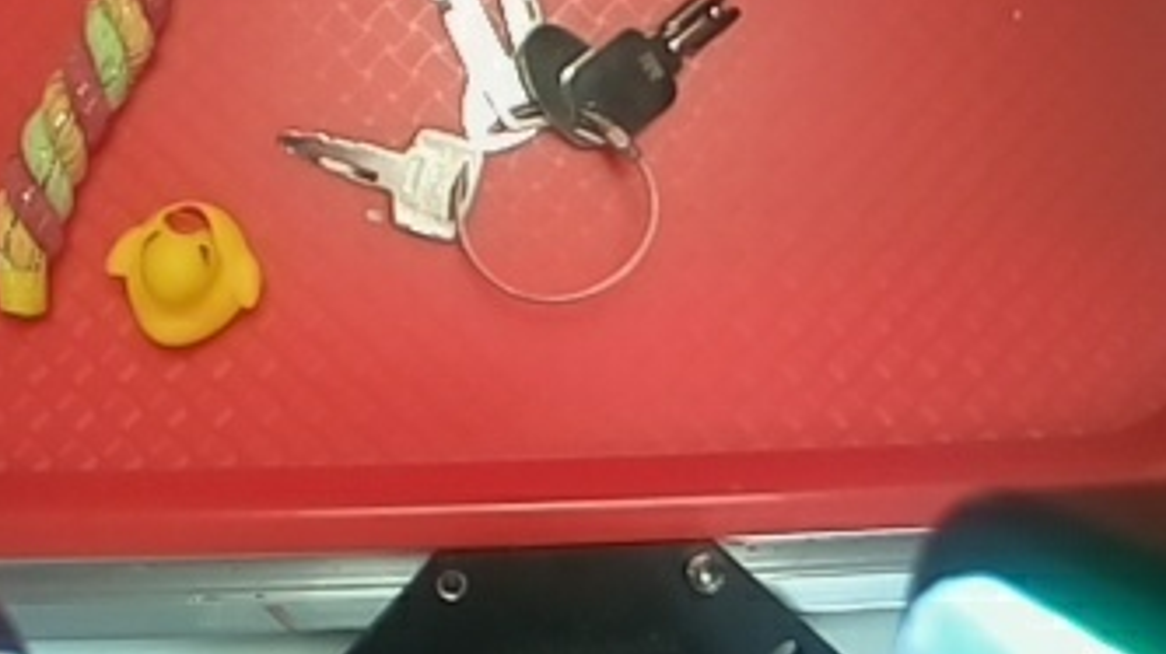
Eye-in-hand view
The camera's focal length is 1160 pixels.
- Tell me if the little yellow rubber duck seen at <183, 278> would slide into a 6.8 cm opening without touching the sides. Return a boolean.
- True
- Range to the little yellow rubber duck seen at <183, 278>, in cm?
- 28.1 cm
